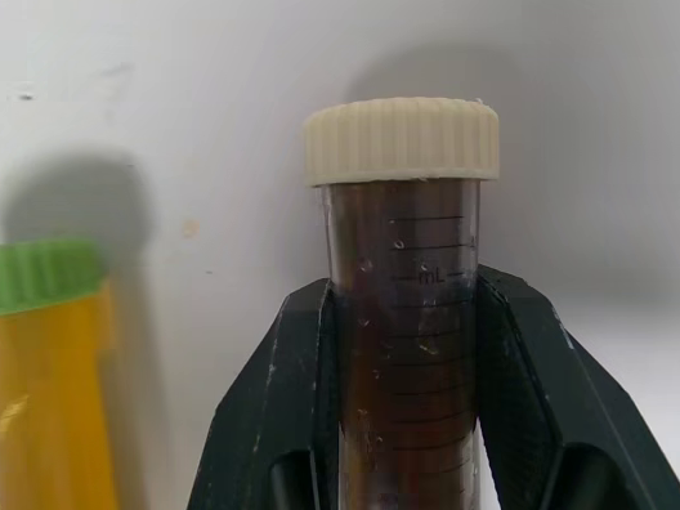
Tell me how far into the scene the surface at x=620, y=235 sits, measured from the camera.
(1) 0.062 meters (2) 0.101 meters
(2) 0.101 meters
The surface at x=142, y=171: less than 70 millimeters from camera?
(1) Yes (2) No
(2) No
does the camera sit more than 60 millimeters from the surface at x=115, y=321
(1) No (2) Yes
(2) Yes
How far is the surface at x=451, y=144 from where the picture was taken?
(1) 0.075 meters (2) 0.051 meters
(1) 0.075 meters
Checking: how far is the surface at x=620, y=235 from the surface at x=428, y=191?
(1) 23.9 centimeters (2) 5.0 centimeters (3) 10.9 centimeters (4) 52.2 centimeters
(2) 5.0 centimeters
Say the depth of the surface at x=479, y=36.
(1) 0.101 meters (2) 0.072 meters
(1) 0.101 meters
